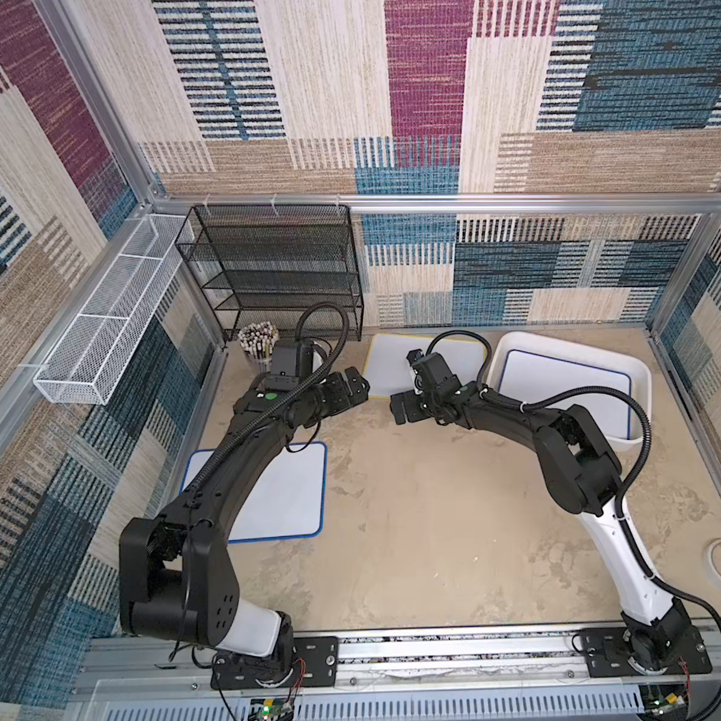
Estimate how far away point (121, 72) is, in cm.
78.0
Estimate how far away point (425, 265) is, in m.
1.127
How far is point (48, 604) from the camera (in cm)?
69.6
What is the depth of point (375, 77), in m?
0.787
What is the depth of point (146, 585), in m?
0.429
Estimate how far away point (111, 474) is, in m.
0.836
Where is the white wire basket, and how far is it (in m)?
(87, 365), 0.714 m
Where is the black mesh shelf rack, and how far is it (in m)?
(291, 267), 1.108 m
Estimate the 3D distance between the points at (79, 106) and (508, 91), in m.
0.736
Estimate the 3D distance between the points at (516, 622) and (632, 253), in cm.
86.1
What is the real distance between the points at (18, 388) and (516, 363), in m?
0.938
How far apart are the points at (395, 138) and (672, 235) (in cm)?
67.6
